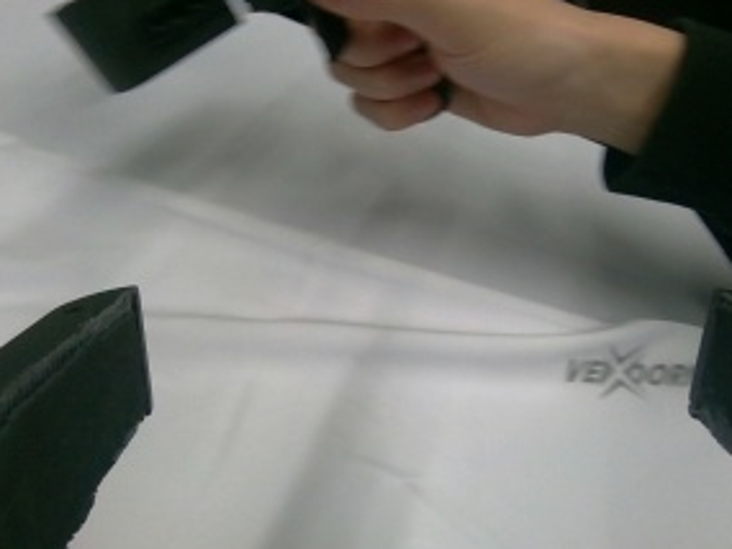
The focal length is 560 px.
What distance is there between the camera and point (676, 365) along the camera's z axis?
249mm

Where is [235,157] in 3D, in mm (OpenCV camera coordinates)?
(-64, -57, 272)

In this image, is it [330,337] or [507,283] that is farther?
[507,283]

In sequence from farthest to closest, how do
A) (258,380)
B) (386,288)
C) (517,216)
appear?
(517,216), (386,288), (258,380)

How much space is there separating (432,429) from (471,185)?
0.522 feet

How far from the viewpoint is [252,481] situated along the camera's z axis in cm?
16.4

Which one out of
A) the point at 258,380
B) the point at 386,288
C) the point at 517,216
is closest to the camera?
the point at 258,380

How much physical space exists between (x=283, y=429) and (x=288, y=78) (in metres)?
0.24

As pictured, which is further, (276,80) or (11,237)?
(276,80)

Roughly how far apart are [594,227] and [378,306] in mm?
158

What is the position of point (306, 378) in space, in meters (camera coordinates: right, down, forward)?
(-0.020, 0.036, 0.192)

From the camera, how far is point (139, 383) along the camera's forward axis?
0.268ft

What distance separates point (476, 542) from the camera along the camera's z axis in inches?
6.72

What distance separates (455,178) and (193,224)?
147 mm

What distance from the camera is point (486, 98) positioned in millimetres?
228

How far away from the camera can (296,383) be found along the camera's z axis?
190 millimetres

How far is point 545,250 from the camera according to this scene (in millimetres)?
285

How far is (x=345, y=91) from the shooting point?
0.35m

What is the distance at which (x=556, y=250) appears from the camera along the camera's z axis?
0.29 meters

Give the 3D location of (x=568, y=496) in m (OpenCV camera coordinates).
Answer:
(0.070, 0.076, 0.190)

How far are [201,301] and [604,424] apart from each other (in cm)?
16.2

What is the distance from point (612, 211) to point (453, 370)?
0.585 feet

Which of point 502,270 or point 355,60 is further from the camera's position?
point 502,270
